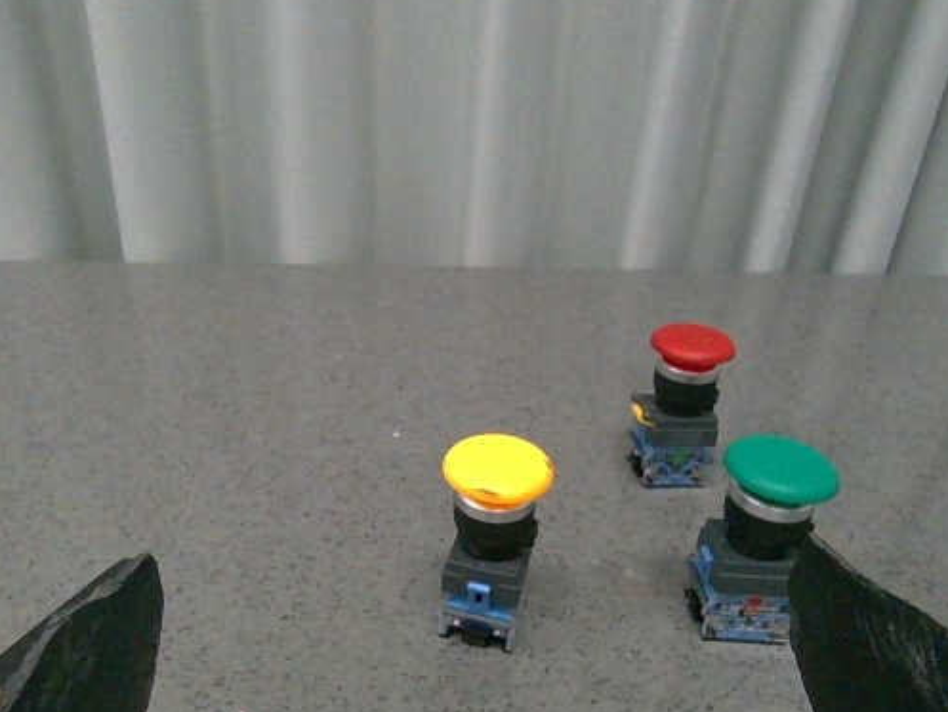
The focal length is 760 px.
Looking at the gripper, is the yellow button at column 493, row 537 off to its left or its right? Right
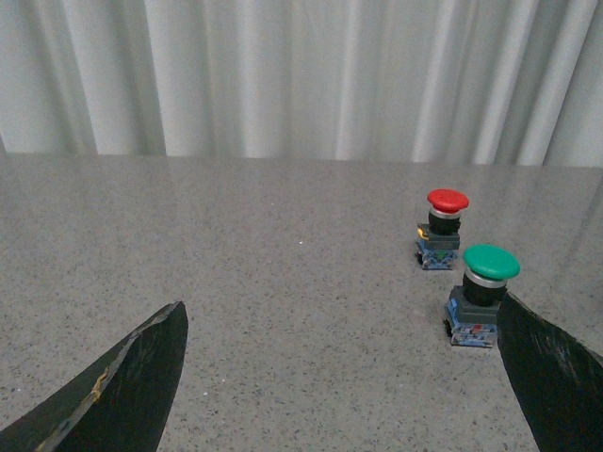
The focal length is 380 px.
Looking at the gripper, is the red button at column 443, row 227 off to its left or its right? Right
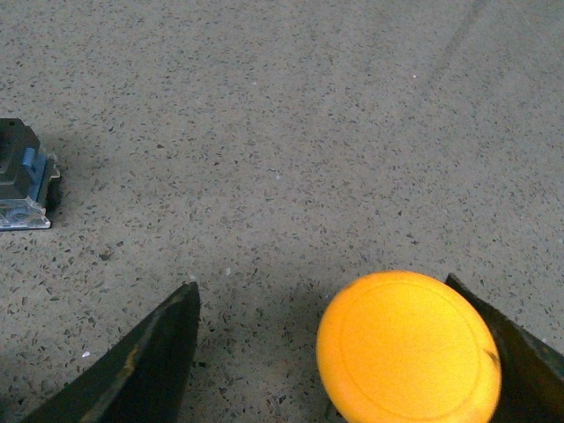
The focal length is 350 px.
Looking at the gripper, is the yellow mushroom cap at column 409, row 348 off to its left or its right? Right
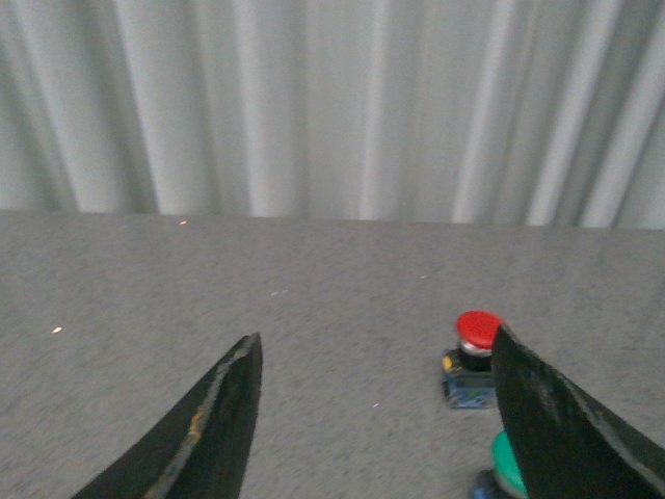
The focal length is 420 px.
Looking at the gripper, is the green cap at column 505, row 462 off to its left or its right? Right
